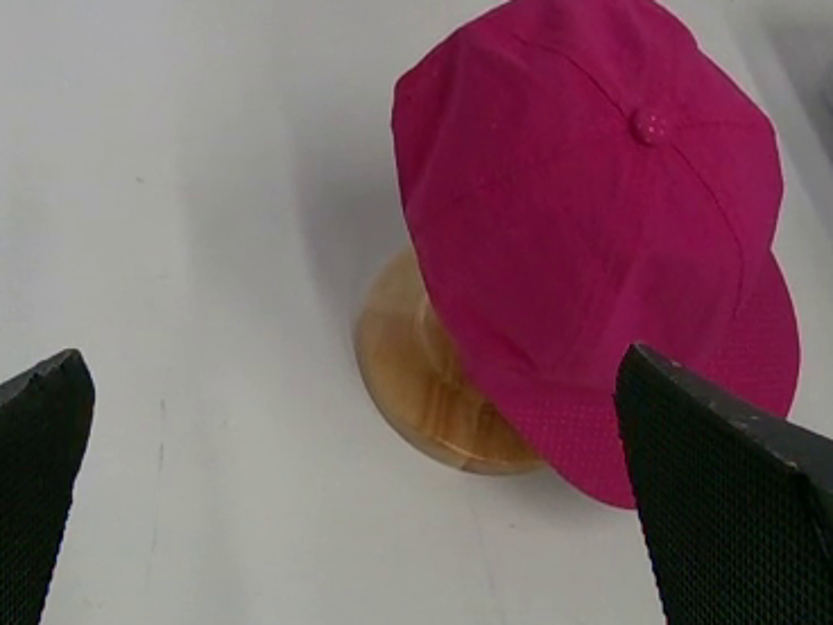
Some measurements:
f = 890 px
[request] So is the stand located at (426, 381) left of the fingers, or right of them? Format: JSON
[reply] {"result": "right"}
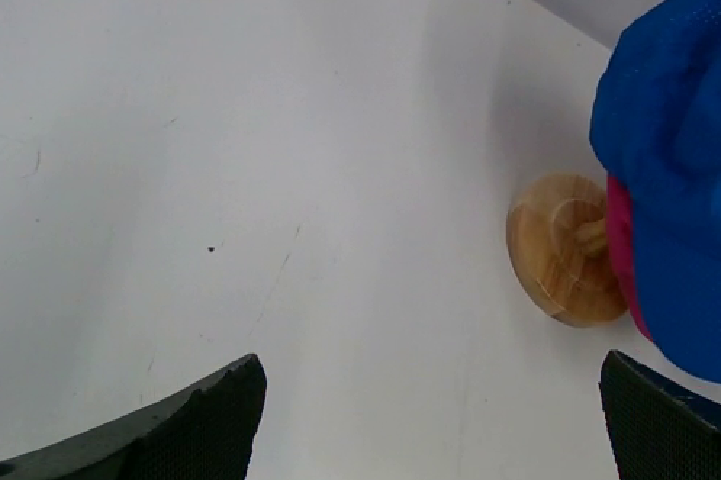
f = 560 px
[request] So is the wooden stand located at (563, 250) left of the fingers, or right of them? Format: JSON
[reply] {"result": "right"}
